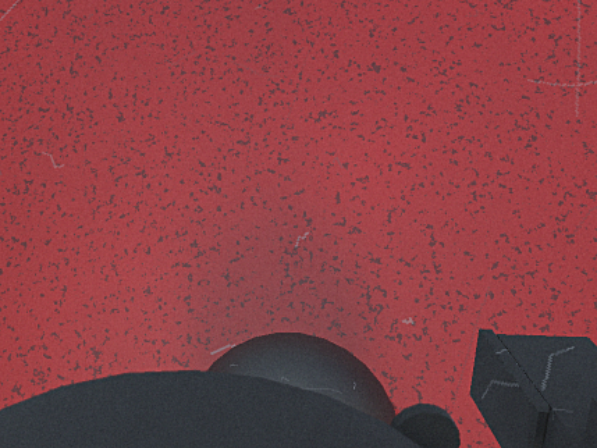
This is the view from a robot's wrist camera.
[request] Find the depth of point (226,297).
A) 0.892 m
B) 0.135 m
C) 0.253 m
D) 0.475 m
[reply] C)
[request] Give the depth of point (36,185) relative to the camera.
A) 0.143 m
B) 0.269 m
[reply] B)
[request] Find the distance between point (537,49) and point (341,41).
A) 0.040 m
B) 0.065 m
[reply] B)
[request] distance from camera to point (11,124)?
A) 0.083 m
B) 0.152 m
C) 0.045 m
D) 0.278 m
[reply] D)
